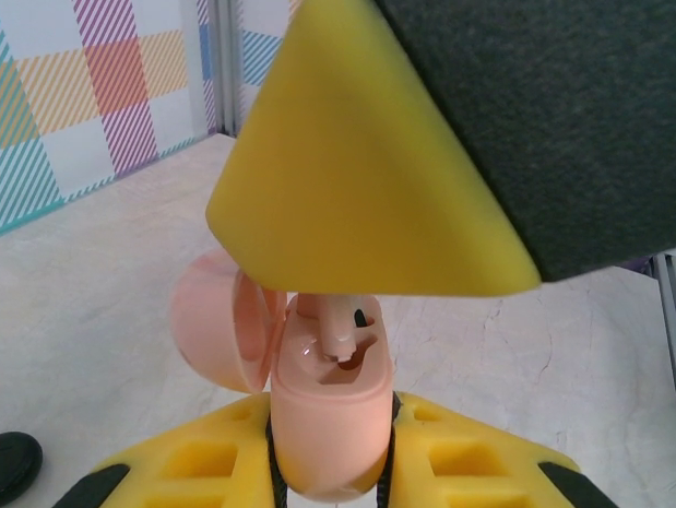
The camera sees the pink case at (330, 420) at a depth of 6.5 cm.
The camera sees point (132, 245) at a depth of 49.5 cm.
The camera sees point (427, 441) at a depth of 7.1 cm.
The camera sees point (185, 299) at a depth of 6.9 cm.
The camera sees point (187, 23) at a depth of 67.0 cm.
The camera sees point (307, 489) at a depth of 7.0 cm.
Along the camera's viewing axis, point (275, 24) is 69.6 cm out.
